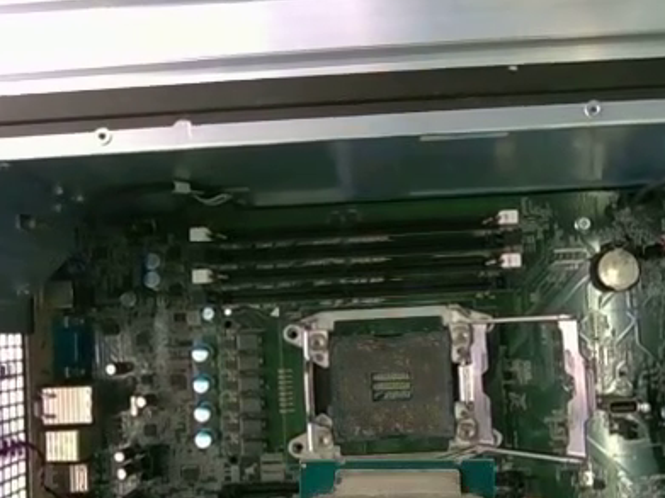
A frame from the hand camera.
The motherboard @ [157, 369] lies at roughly 13.2 in from the camera.
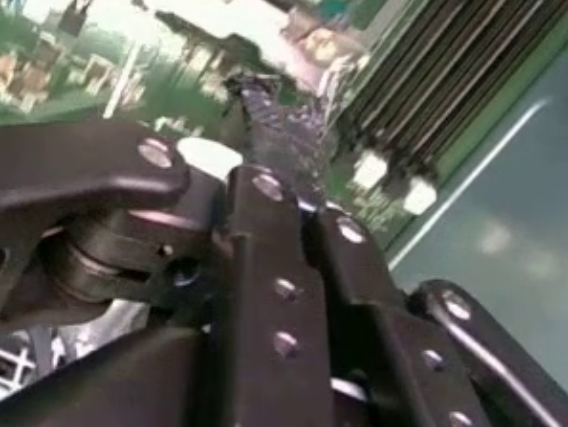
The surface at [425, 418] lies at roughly 3.3 in from the camera.
